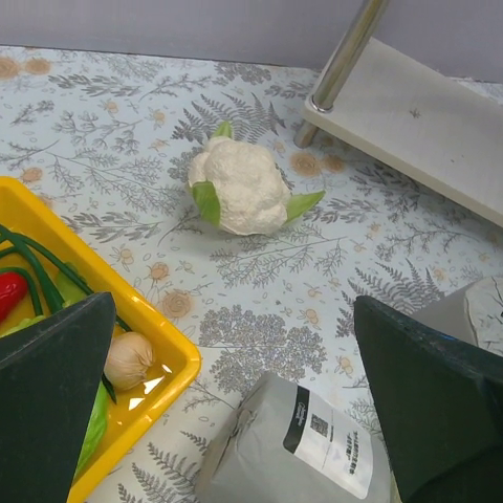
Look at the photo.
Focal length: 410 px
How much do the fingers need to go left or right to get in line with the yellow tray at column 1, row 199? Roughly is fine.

21 centimetres to the left

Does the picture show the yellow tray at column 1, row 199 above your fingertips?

Yes

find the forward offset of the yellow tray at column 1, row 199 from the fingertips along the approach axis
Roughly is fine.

Approximately 18 centimetres

